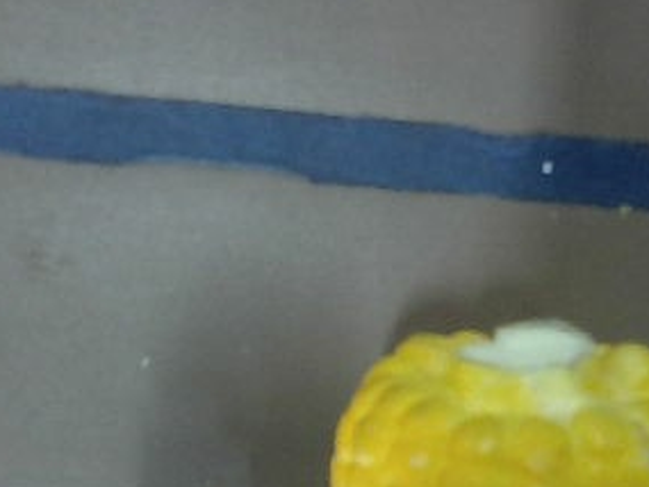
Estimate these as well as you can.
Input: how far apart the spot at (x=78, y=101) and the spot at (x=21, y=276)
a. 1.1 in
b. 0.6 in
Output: a. 1.1 in
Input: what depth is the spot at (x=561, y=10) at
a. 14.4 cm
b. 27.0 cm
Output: a. 14.4 cm
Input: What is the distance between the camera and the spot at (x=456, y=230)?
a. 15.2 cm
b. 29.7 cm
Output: a. 15.2 cm
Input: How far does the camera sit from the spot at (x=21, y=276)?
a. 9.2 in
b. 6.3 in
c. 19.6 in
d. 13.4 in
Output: b. 6.3 in
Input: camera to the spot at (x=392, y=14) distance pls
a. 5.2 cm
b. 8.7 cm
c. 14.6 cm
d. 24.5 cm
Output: c. 14.6 cm
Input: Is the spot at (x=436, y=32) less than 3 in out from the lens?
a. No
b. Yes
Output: a. No
